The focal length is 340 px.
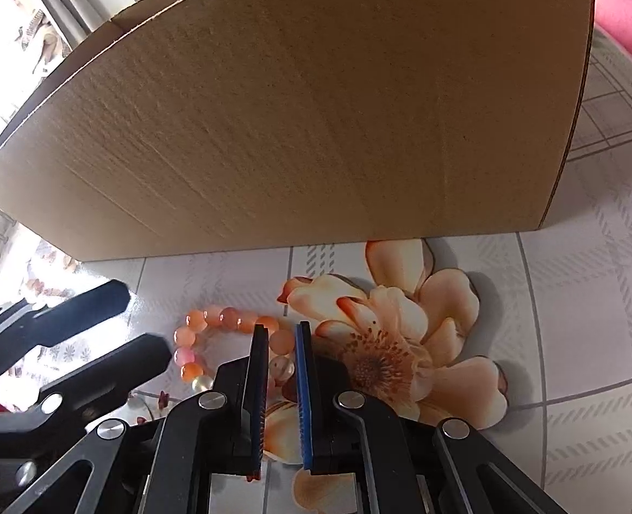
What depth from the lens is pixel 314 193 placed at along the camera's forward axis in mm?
111

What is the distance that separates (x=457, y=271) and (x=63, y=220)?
0.655 feet

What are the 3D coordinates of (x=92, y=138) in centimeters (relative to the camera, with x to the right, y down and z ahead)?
(-7.3, -4.0, 8.8)

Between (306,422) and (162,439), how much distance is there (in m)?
0.035

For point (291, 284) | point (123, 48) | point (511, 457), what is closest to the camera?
point (123, 48)

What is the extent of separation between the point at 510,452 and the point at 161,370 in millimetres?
129

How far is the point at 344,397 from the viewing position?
0.080 m

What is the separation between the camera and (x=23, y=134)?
0.267 ft

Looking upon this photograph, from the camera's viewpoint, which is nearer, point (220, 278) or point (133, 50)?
point (133, 50)

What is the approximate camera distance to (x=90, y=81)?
65 mm

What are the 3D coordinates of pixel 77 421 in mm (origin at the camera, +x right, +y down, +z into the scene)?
(-76, 54, 78)

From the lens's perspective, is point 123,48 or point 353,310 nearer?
point 123,48

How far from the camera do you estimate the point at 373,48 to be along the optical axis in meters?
0.059

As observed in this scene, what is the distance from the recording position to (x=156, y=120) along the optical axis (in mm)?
81

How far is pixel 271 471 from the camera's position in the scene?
106mm

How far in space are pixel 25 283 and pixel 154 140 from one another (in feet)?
0.937

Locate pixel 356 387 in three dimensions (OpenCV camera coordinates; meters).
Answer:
(0.015, 0.047, 0.113)

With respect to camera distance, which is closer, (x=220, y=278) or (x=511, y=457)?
(x=511, y=457)

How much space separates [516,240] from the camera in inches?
4.55

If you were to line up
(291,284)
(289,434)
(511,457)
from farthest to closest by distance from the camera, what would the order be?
1. (291,284)
2. (289,434)
3. (511,457)

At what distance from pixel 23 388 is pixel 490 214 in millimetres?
327

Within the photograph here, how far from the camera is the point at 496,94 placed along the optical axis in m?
0.064
